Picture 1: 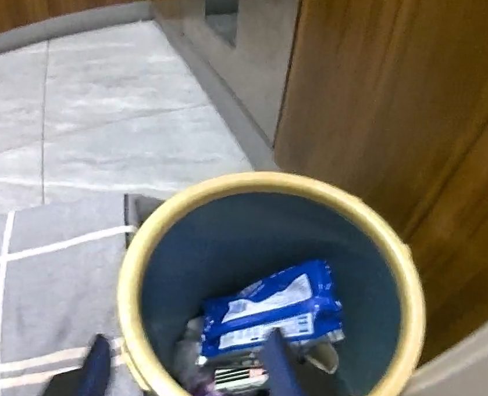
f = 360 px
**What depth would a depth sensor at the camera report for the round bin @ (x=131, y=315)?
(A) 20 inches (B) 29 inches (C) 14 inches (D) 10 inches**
D

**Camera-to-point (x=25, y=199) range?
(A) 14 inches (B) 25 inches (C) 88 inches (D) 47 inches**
B

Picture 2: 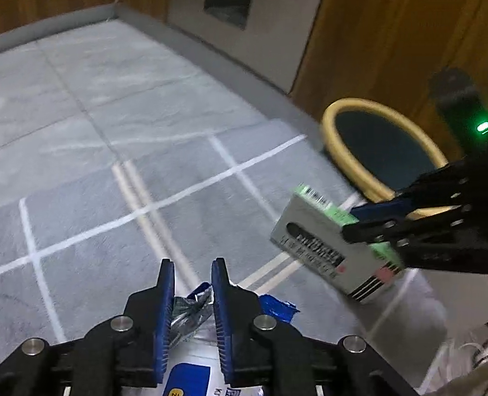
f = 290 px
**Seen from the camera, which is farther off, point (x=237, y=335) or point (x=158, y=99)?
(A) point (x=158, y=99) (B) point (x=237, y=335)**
A

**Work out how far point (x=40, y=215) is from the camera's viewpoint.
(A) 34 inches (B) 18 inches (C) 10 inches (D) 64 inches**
C

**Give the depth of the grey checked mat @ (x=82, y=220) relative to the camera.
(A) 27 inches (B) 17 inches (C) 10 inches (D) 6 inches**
C

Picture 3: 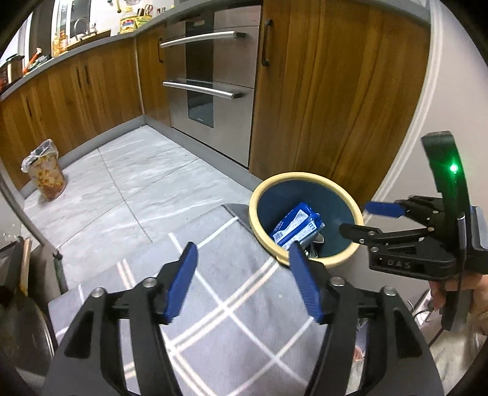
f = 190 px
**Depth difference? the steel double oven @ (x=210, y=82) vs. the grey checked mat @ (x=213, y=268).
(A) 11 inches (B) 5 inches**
A

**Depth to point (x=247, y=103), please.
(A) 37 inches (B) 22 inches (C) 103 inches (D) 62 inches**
B

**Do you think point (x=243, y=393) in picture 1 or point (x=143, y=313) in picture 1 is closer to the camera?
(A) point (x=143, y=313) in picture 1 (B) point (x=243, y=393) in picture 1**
A

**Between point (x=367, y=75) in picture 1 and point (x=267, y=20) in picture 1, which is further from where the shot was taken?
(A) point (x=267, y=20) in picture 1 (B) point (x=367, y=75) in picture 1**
A

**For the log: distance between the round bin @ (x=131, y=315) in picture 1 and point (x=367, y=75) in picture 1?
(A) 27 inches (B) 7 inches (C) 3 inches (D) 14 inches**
D

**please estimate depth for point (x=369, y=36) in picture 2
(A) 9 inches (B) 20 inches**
B

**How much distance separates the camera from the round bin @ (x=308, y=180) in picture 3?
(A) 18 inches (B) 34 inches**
A

